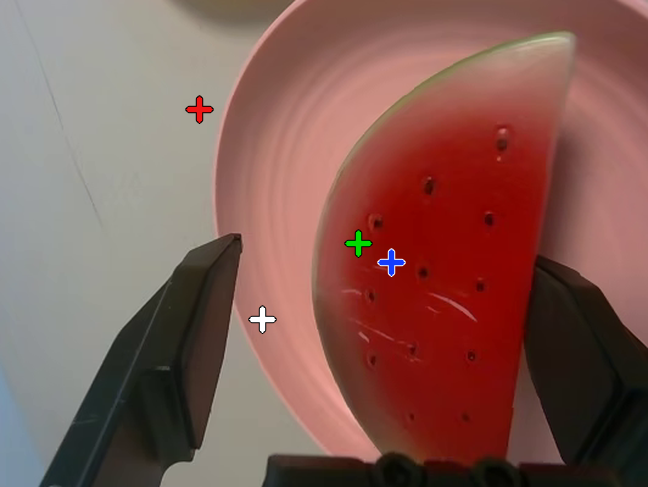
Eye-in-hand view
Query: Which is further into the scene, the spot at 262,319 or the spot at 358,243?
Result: the spot at 262,319
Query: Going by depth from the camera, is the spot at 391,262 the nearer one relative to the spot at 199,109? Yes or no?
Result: yes
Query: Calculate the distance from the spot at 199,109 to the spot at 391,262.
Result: 148mm
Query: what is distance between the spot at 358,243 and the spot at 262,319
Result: 107mm
